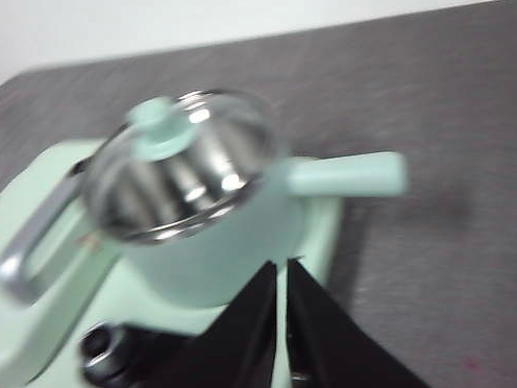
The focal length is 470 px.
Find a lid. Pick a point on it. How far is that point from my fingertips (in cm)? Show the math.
Where the fingertips would meet: pixel (283, 276), depth ≈ 12.3 cm
Lid: pixel (189, 156), depth ≈ 33.1 cm
Ahead = object depth − fingertip depth = 33.1 − 12.3 = 20.8 cm
Right of the fingertips ≈ -6.5 cm
Down from the fingertips ≈ -3.4 cm
Total distance = √(ahead² + right² + down²) = √(20.8² + (-6.5)² + (-3.4)²) = 22.1 cm
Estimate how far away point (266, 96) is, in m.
0.648
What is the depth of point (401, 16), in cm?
69.9
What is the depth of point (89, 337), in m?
0.335
